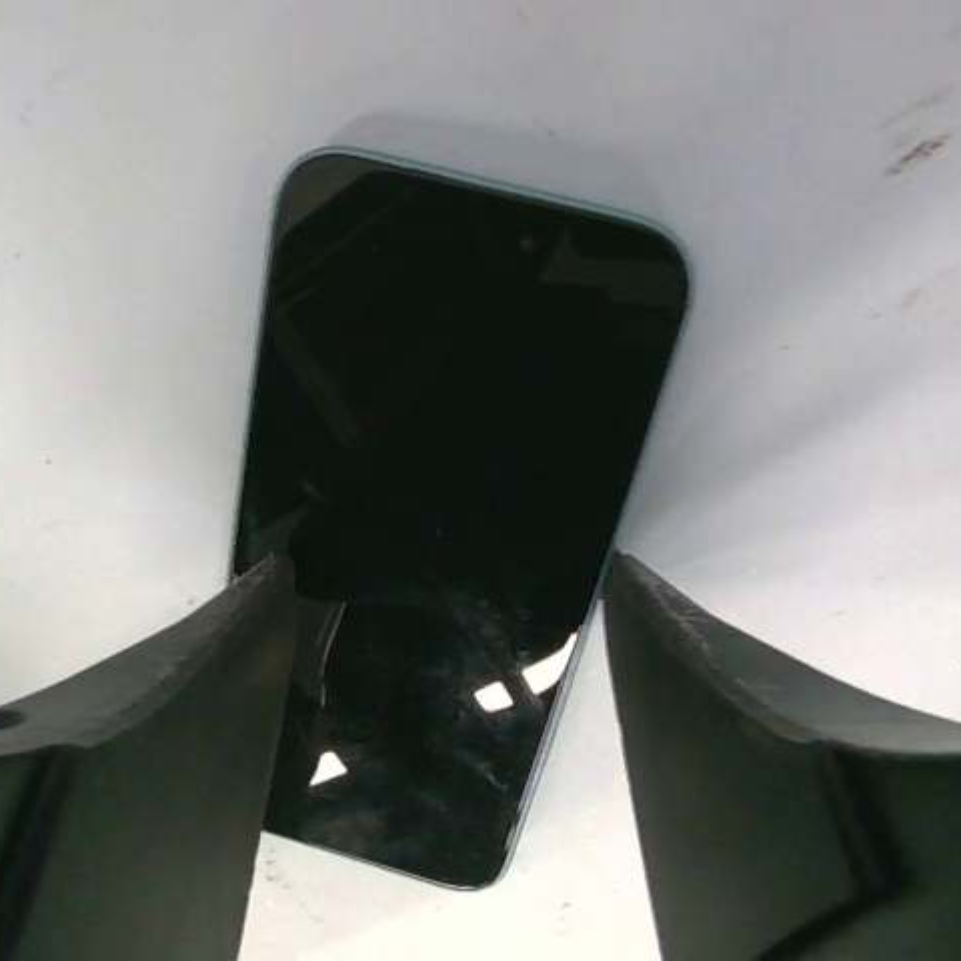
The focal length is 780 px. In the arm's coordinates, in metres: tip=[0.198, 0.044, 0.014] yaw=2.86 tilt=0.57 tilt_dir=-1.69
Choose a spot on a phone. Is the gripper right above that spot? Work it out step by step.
Phone: pixel (467, 335)
Where the gripper would land: (447, 562)
Error right in the picture: about 0.004 m
Error up in the picture: about 0.044 m
Picture right, in the arm's axes = (cos(yaw), sin(yaw)) = (cos(2.86), sin(2.86)) = (-0.961, 0.278)
Picture up, in the arm's axes = (-sin(yaw), cos(yaw)) = (-0.278, -0.961)
Move = error right * picture right + error up * picture up = 0.004 * (-0.961, 0.278) + 0.044 * (-0.278, -0.961) = (-0.016, -0.041) m
New position = tip + move = (0.198, 0.044) + (-0.016, -0.041) = (0.182, 0.003) m
Length of the move = sqrt((-0.016)^2 + (-0.041)^2) = 0.044 m
Lined up (within 0.02 m)? 0.044 >= 0.02, so no
